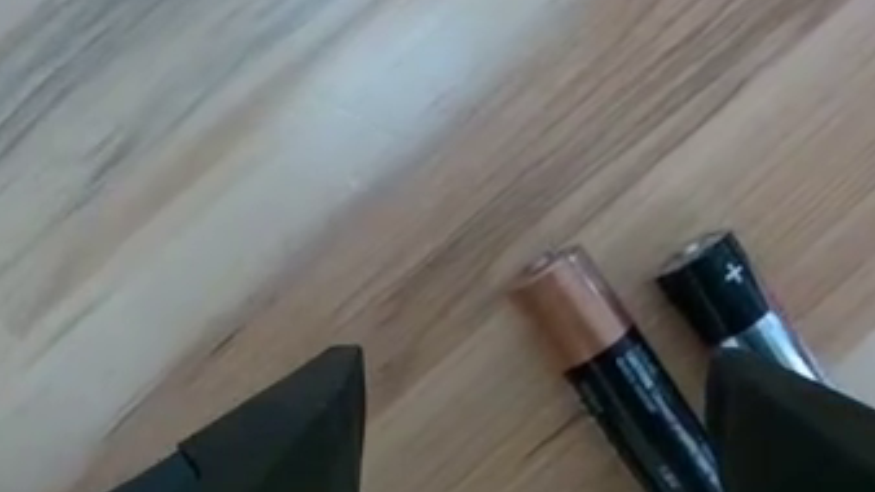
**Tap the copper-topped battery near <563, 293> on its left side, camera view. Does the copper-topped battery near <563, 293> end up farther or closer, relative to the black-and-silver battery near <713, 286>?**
closer

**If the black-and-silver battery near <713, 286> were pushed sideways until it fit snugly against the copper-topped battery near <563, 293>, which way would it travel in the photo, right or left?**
left

